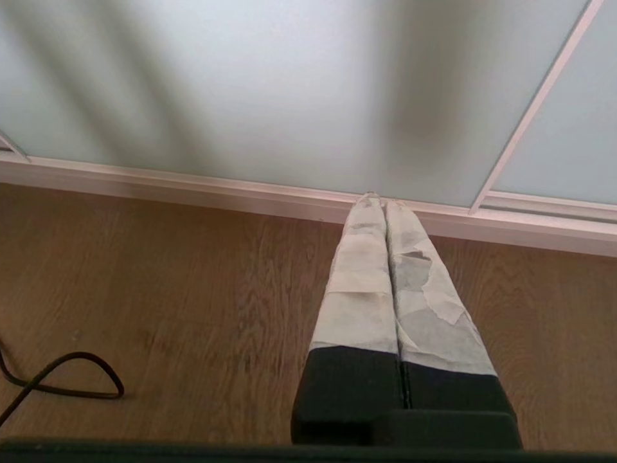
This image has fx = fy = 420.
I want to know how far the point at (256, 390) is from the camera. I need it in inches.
It's roughly 25.3 inches from the lens.

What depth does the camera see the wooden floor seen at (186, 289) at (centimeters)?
About 72.3 centimeters from the camera.

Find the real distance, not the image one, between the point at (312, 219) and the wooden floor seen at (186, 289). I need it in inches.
~9.9 inches

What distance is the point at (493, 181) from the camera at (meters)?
That's 0.607 meters.

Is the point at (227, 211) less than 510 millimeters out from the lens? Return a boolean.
false

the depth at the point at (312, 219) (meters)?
Maybe 0.771 meters.

